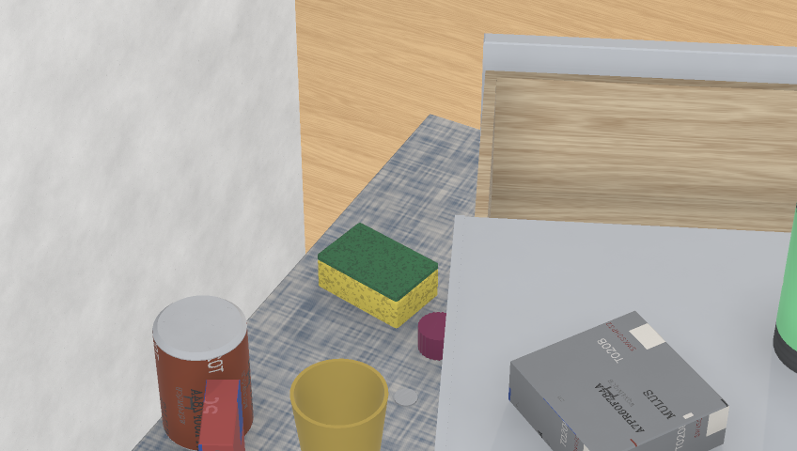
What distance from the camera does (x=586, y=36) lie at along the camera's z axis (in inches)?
120.62

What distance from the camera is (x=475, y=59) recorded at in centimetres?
301.2

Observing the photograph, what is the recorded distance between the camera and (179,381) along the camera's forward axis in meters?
1.466

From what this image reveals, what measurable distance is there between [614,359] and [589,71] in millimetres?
349

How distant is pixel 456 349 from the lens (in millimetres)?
1033

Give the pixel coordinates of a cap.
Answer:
(431, 334)

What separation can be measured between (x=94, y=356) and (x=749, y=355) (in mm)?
861

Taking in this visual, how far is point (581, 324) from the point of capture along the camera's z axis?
104.8 centimetres

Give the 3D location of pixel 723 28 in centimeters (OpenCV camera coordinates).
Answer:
(53.1, -32.2, 308.1)

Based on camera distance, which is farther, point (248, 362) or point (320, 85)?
point (320, 85)

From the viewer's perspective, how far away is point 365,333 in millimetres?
1626

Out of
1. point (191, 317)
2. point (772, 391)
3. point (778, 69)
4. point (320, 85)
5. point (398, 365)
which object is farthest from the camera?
point (320, 85)

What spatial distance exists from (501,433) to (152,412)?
37.59 inches

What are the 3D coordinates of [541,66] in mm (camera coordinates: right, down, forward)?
(98, -109, 1285)

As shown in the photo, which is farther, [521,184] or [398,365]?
[398,365]

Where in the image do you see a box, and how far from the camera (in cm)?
(617, 393), 96.5 cm

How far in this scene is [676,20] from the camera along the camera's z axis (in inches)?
122.04

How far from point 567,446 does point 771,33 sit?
2.218 metres

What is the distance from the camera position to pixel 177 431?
1.507 m
